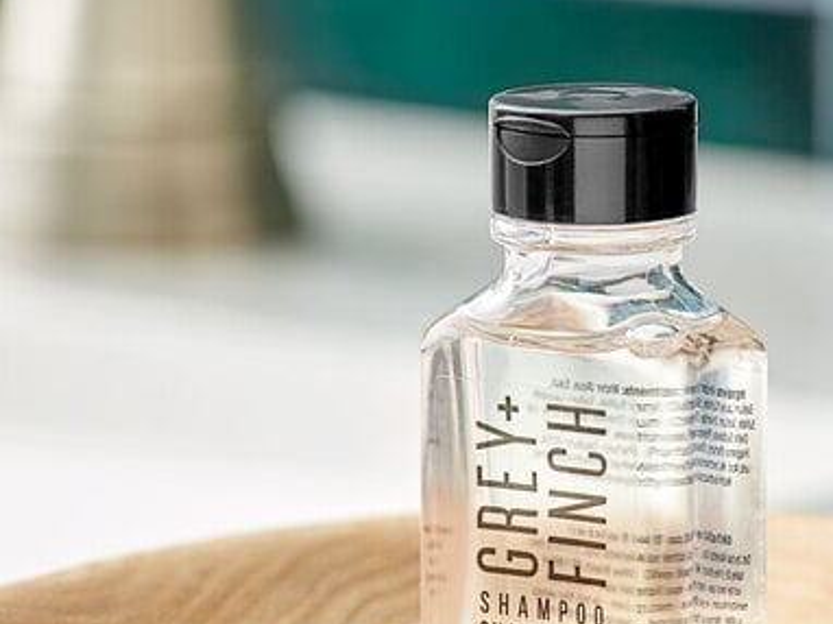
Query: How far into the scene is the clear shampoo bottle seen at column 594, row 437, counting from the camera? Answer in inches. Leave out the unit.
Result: 20.4
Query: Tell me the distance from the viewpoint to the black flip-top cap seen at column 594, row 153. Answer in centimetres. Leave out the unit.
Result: 50.4
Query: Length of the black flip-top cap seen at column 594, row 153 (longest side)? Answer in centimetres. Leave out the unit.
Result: 2.2
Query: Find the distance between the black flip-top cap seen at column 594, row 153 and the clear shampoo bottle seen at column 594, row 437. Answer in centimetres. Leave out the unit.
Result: 3.4
